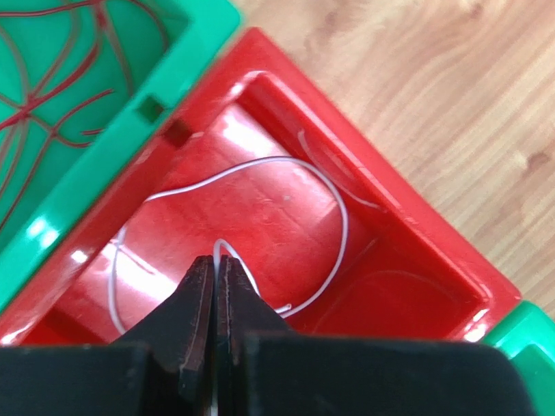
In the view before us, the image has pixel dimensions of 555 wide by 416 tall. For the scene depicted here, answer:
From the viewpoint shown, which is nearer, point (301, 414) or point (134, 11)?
point (301, 414)

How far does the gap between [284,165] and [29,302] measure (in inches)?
4.80

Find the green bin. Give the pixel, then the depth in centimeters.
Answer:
(194,26), 11.2 centimeters

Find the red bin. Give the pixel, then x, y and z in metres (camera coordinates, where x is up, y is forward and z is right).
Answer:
[389, 179], at (0.008, 0.131, 0.031)

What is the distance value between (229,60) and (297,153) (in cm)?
9.1

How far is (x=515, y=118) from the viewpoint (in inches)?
8.71

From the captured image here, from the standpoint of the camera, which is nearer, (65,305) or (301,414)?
(301,414)

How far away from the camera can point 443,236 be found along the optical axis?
13.9cm

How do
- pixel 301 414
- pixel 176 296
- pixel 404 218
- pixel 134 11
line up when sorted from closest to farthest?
pixel 301 414, pixel 176 296, pixel 404 218, pixel 134 11

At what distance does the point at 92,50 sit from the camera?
6.98 inches

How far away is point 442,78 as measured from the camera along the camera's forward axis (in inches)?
8.28

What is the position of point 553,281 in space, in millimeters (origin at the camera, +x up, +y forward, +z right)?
(-38, 247, 140)

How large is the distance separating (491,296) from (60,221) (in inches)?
5.22

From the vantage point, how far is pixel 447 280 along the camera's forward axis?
0.157 metres

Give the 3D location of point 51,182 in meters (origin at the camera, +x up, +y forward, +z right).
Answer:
(0.012, 0.185, -0.101)

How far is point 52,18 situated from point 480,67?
18.7cm

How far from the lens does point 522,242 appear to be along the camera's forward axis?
0.238 metres

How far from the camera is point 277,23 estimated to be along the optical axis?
19.1 cm

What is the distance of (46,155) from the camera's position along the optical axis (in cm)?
18.3

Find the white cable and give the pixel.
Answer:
[344,220]
